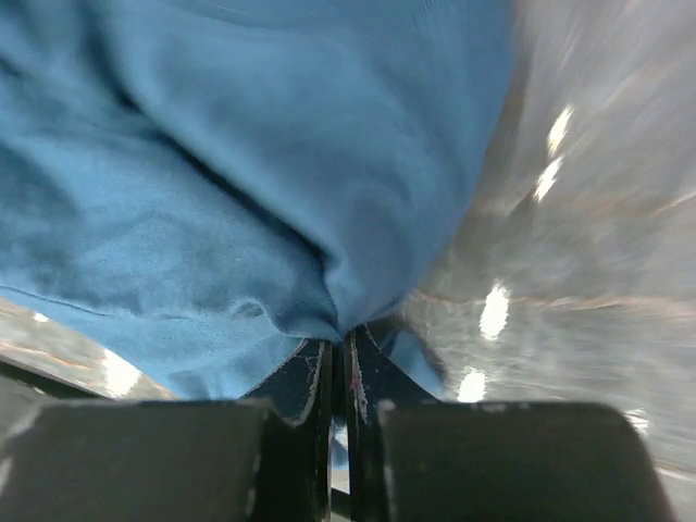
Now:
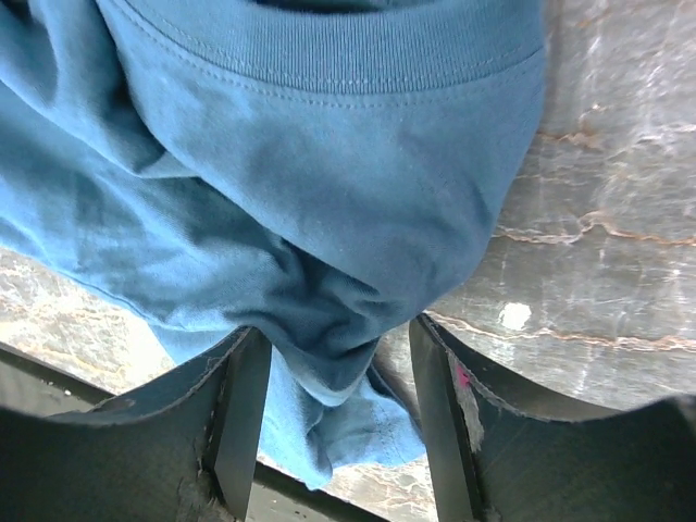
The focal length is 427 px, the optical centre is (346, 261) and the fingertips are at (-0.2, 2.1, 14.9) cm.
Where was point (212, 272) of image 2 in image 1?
[180, 247]
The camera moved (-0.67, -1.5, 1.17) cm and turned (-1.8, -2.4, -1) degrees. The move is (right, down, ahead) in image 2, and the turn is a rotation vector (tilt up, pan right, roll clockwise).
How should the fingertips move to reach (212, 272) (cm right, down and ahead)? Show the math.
Match in image 1: (180, 247)
Lens distortion: small
With the camera's turn undone = (180, 247) rotated by (1.8, 2.4, 1) degrees = (200, 231)
Parallax in y = 231 - 272 = -41 px
Pixels from centre = 231 - 261 = -30 px
Depth = (focal length · move down - pixels from centre · move ahead) / parallax = (427 · (-1.5) - (-30) · 1.17) / (-41) = (-640.5 - (-35.1)) / (-41) = -605.4 / (-41) = 14.8 cm
Right of the camera = (x - centre x) · depth / focal length = (212 - 346) · 14.8 / 427 = -4.6 cm
Down from the camera = (y - centre y) · depth / focal length = (272 - 261) · 14.8 / 427 = 0.4 cm
Offset = (right, down, depth) - fingertips = (-4.6, 0.4, 14.8) - (-0.2, 2.1, 14.9) = (-4.4, -1.7, -0.1) cm
If I closed now, would that point be between the fingertips? maybe
